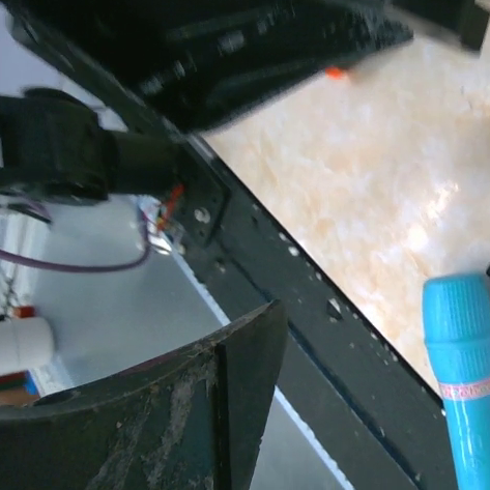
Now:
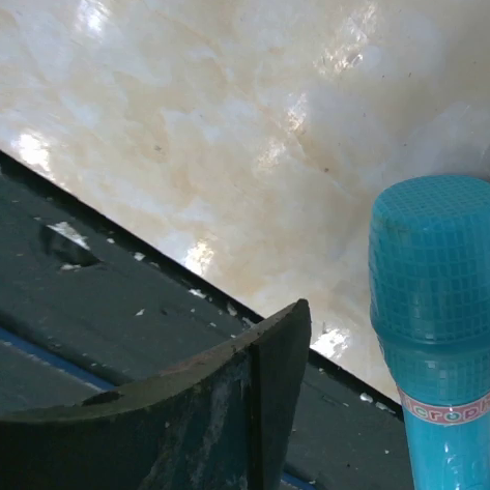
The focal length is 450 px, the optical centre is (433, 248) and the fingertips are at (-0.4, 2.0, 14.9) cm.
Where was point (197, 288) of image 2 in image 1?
[374, 333]
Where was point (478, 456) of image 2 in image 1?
[488, 433]
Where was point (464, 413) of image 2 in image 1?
[471, 392]
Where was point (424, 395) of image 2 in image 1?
[447, 377]
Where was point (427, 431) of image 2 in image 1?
[457, 406]
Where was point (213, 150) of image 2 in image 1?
[385, 266]
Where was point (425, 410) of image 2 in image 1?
[449, 390]
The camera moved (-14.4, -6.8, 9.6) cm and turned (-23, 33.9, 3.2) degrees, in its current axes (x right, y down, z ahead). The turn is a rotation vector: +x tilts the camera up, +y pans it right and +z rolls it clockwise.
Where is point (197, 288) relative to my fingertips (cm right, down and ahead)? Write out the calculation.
Match in image 1: (374, 333)
Lens distortion: small
With the camera's turn undone = (374, 333) rotated by (23, -33.9, -3.2) degrees = (33, 155)
Shift in x = 33 − 197 = -164 px
Pixels from centre = 33 − 433 = -400 px
Depth = (focal length × move right − pixels from centre × move ahead) ÷ shift = (450 × (-14.4) − (-400) × 9.6) ÷ (-164) = (-6480 − (-3840)) ÷ (-164) = -2640 ÷ (-164) = 16.1 cm
Right of the camera = (x − centre x) × depth ÷ focal length = (197 − 433) × 16.1 ÷ 450 = -8.4 cm
Down from the camera = (y − centre y) × depth ÷ focal length = (288 − 248) × 16.1 ÷ 450 = 1.4 cm
From the fingertips = (right, down, depth) − fingertips = (-8.4, 1.4, 16.1) − (-0.4, 2.0, 14.9) = (-8.0, -0.6, 1.2) cm
Between the fingers? no
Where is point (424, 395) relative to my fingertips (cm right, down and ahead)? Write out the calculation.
Match in image 1: (447, 377)
Lens distortion: small
With the camera's turn undone = (447, 377) rotated by (23, -33.9, -3.2) degrees = (155, 200)
Shift in x = 155 − 424 = -269 px
Pixels from centre = 155 − 433 = -278 px
Depth = (focal length × move right − pixels from centre × move ahead) ÷ shift = (450 × (-14.4) − (-278) × 9.6) ÷ (-269) = (-6480 − (-2668.8)) ÷ (-269) = -3811.2 ÷ (-269) = 14.2 cm
Right of the camera = (x − centre x) × depth ÷ focal length = (424 − 433) × 14.2 ÷ 450 = -0.3 cm
Down from the camera = (y − centre y) × depth ÷ focal length = (395 − 248) × 14.2 ÷ 450 = 4.6 cm
From the fingertips = (right, down, depth) − fingertips = (-0.3, 4.6, 14.2) − (-0.4, 2.0, 14.9) = (0.1, 2.6, -0.7) cm
Between the fingers? maybe
